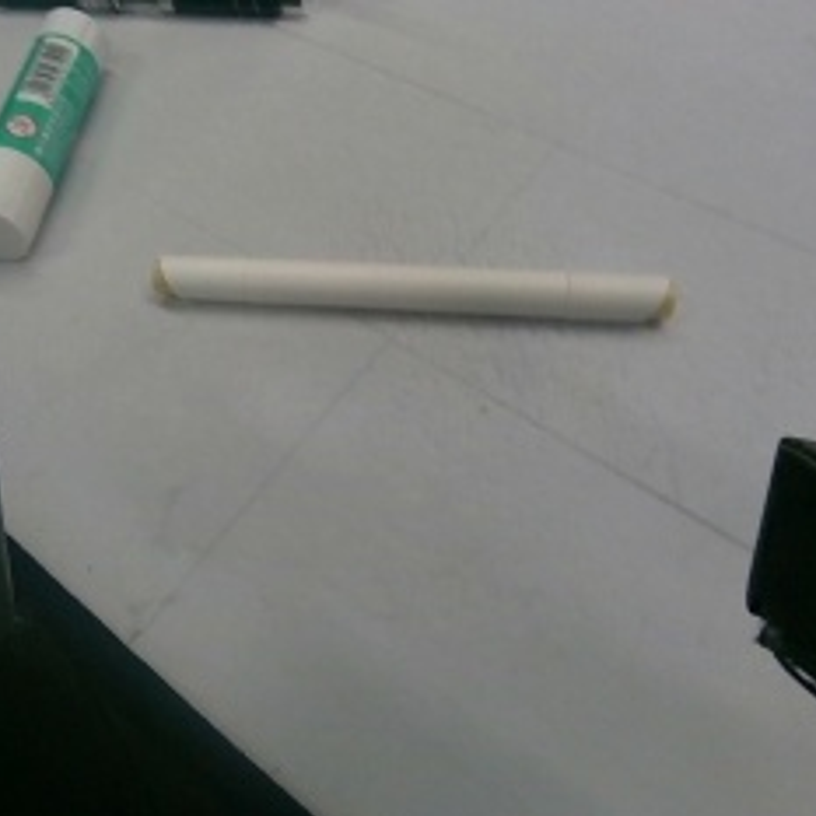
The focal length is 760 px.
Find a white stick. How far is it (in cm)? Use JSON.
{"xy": [614, 299], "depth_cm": 20.4}
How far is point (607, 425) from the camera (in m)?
0.197
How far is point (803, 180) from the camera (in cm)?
22.7
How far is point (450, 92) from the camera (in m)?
0.262
